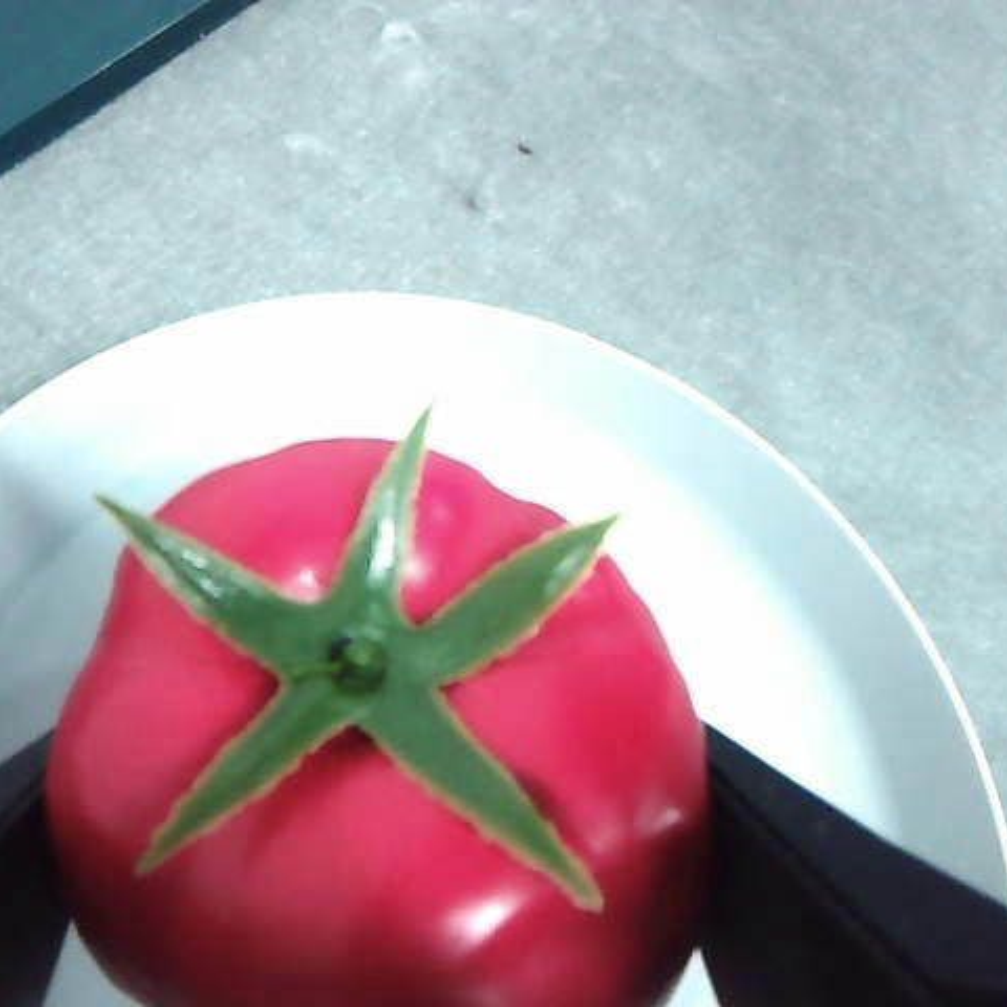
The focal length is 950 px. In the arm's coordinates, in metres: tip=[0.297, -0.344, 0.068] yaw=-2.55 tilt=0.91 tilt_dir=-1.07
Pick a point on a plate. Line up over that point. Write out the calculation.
Plate: at (785, 569)
Where the gripper would land: (388, 733)
Offset right in the image: about 0.079 m
Offset up in the image: about 0.044 m
Image right, in the arm's axes = (cos(yaw), sin(yaw)) = (cos(-2.55), sin(-2.55)) = (-0.830, -0.558)
Image up, in the arm's axes = (-sin(yaw), cos(yaw)) = (0.558, -0.830)
Move = offset right * image right + offset up * image up = 0.079 * (-0.830, -0.558) + 0.044 * (0.558, -0.830) = (-0.041, -0.081) m
Target = tip + move = (0.297, -0.344) + (-0.041, -0.081) = (0.256, -0.425) m
Length of the move = sqrt((-0.041)^2 + (-0.081)^2) = 0.091 m
Lined up already (within 0.02 m)? 0.091 >= 0.02, so no
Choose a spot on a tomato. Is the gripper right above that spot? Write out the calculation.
Tomato: at (376, 806)
Where the gripper would land: (388, 733)
Offset right in the image: about -0.004 m
Offset up in the image: about -0.015 m
Image right, in the arm's axes = (cos(yaw), sin(yaw)) = (cos(-2.55), sin(-2.55)) = (-0.830, -0.558)
Image up, in the arm's axes = (-sin(yaw), cos(yaw)) = (0.558, -0.830)
Move = offset right * image right + offset up * image up = -0.004 * (-0.830, -0.558) + (-0.015) * (0.558, -0.830) = (-0.005, 0.015) m
Target = tip + move = (0.297, -0.344) + (-0.005, 0.015) = (0.292, -0.329) m
Length of the move = sqrt((-0.005)^2 + 0.015^2) = 0.016 m
Lined up (within 0.02 m)? 0.016 < 0.02, so yes
